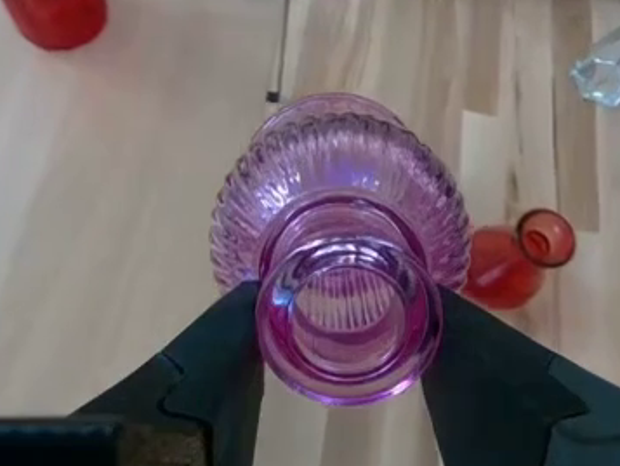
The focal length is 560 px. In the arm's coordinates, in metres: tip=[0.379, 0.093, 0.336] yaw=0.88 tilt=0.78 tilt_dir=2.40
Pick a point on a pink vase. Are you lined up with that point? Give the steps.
Pink vase: at (337, 216)
Where the gripper would land if it went straight down: (349, 309)
Offset right in the picture ≈ -0.003 m
Offset up in the picture ≈ 0.014 m
Picture right, in the arm's axes = (cos(yaw), sin(yaw)) = (cos(0.88), sin(0.88)) = (0.637, 0.771)
Picture up, in the arm's axes = (-sin(yaw), cos(yaw)) = (-0.771, 0.637)
Move = offset right × picture right + offset up × picture up = -0.003 × (0.637, 0.771) + 0.014 × (-0.771, 0.637) = (-0.013, 0.007) m
New position = tip + move = (0.379, 0.093) + (-0.013, 0.007) = (0.366, 0.100) m
Length of the move = √((-0.013)² + 0.007²) = 0.015 m
Lined up (within 0.02 m)? 0.015 < 0.02, so yes
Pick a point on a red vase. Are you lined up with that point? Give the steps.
Red vase: at (527, 249)
Where the gripper would land if it went straight down: (349, 309)
Offset right in the picture ≈ 0.161 m
Offset up in the picture ≈ 0.110 m
Picture right, in the arm's axes = (cos(yaw), sin(yaw)) = (cos(0.88), sin(0.88)) = (0.637, 0.771)
Picture up, in the arm's axes = (-sin(yaw), cos(yaw)) = (-0.771, 0.637)
Move = offset right × picture right + offset up × picture up = 0.161 × (0.637, 0.771) + 0.110 × (-0.771, 0.637) = (0.018, 0.194) m
New position = tip + move = (0.379, 0.093) + (0.018, 0.194) = (0.397, 0.287) m
Length of the move = √(0.018² + 0.194²) = 0.195 m
Lined up (within 0.02 m)? 0.195 ≥ 0.02, so no
